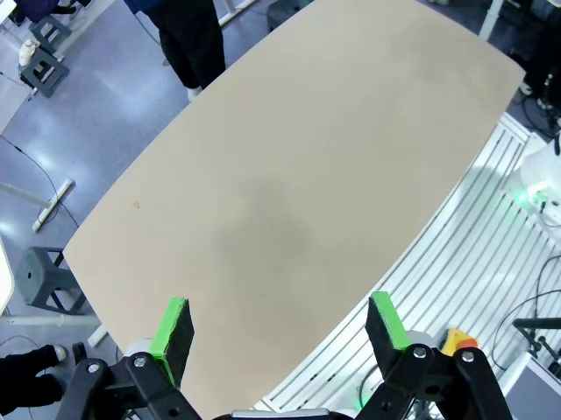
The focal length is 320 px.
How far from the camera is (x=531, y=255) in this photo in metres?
0.624

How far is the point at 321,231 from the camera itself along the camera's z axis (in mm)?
601

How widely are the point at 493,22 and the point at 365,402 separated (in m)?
1.860

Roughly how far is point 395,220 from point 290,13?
1300mm

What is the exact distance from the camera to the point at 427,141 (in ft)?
1.991

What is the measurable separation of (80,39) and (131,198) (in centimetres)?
303.1

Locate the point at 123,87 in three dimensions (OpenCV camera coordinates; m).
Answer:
(-1.173, -0.968, 2.053)

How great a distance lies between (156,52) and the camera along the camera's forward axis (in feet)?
6.831

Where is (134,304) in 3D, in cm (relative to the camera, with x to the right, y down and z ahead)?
(-31.8, 19.6, 63.1)

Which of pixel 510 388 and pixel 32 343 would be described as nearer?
pixel 510 388

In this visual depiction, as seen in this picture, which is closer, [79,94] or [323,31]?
[323,31]

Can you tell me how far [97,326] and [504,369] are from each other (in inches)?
78.24

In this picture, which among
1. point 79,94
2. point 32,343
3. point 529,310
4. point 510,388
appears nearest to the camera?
point 510,388

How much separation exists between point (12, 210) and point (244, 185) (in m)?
2.584

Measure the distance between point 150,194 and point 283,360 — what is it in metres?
0.463

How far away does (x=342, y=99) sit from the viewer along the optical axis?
666 mm

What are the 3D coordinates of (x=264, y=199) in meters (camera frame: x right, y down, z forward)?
(-0.031, -0.032, 0.638)

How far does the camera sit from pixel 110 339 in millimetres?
1597

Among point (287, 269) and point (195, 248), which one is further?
point (195, 248)

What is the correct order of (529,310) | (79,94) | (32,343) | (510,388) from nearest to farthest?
(510,388), (529,310), (32,343), (79,94)

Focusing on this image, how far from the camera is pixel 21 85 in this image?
91.58 inches

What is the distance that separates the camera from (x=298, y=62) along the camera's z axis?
0.716 m

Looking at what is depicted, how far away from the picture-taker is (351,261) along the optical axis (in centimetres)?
57.5
